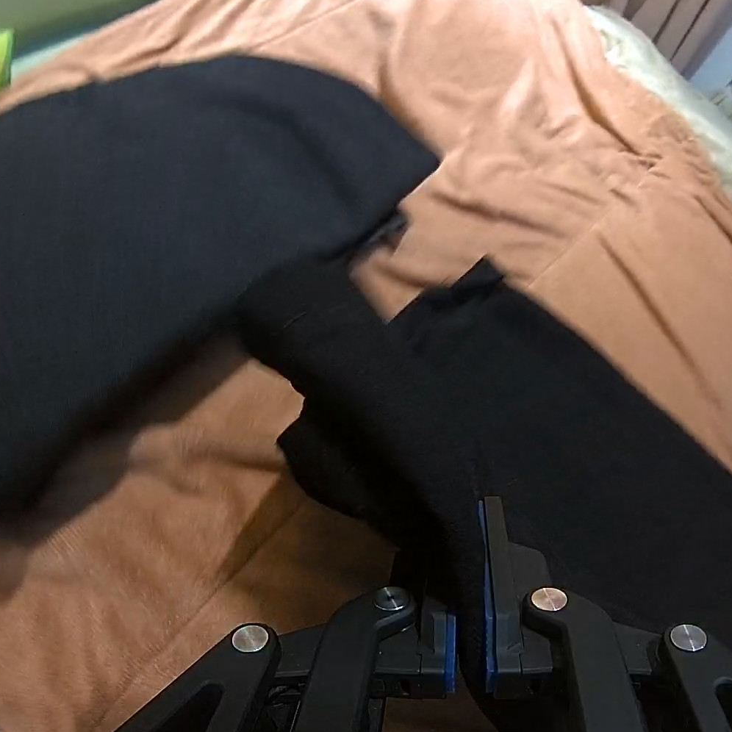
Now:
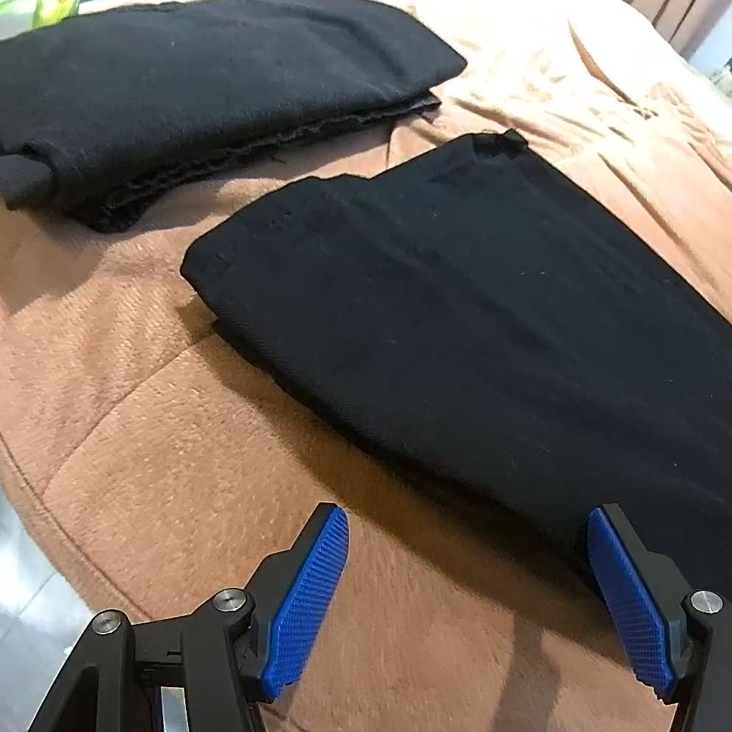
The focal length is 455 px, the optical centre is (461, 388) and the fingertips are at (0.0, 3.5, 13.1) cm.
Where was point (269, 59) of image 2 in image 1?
[171, 219]
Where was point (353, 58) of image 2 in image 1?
[293, 179]
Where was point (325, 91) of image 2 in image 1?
[241, 275]
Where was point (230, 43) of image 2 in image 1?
[128, 185]
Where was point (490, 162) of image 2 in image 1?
[453, 323]
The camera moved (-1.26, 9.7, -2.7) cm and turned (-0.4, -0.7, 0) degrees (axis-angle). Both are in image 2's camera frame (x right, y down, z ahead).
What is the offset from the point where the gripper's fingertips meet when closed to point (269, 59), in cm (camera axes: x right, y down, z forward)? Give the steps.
Same point in image 1: (171, 219)
Lens distortion: too large to triangulate
Depth ≈ 17.0 cm
Right of the camera ≈ -9.7 cm
Down from the camera ≈ -16.7 cm
Offset = (right, down, depth) - fingertips = (-9.7, -16.7, 17.0) - (0.0, 3.5, 13.1) = (-9.7, -20.2, 3.9) cm
Between the fingers? no
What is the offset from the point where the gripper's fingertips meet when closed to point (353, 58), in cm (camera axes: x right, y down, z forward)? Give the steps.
Same point in image 1: (293, 179)
Lens distortion: too large to triangulate
Depth ≈ 21.2 cm
Right of the camera ≈ -6.4 cm
Down from the camera ≈ -19.6 cm
Offset = (right, down, depth) - fingertips = (-6.4, -19.6, 21.2) - (0.0, 3.5, 13.1) = (-6.4, -23.1, 8.1) cm
Between the fingers? no
